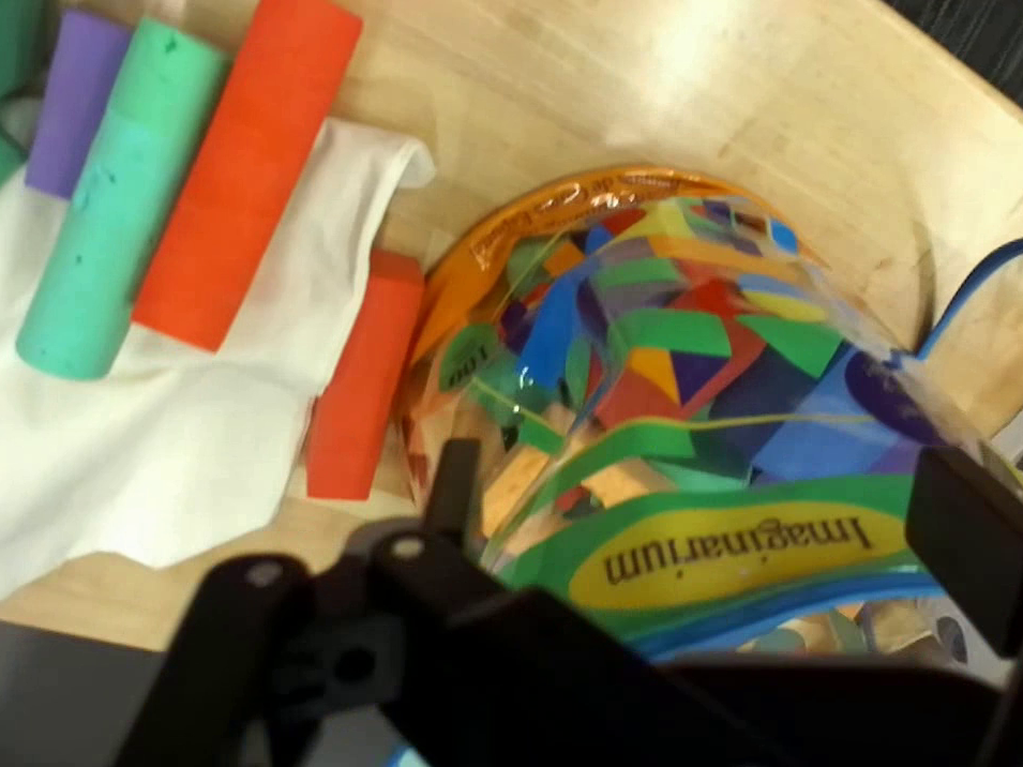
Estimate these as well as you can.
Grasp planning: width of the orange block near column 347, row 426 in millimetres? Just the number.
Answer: 33
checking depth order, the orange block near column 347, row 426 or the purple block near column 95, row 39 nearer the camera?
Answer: purple block
